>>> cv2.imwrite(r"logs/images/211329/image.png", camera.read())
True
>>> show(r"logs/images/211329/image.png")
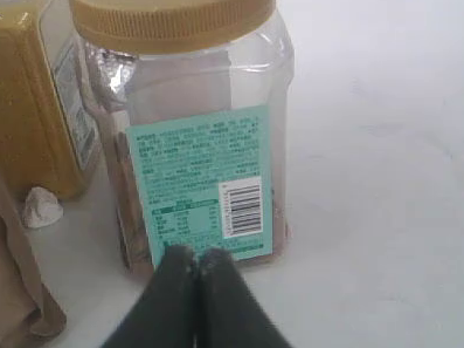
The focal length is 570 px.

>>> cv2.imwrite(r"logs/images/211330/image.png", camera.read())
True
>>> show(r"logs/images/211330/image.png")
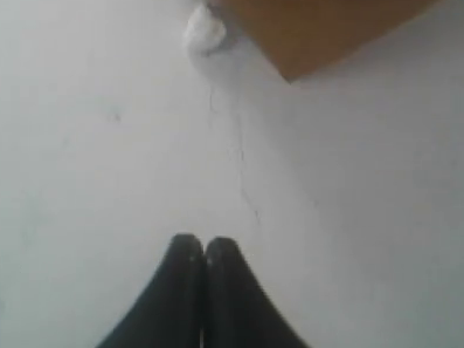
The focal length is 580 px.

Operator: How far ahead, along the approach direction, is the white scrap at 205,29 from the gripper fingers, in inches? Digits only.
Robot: 7.4
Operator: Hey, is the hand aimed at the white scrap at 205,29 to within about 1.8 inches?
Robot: yes
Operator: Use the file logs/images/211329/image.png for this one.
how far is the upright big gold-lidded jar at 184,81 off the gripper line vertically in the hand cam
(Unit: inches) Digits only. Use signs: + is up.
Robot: 0.4
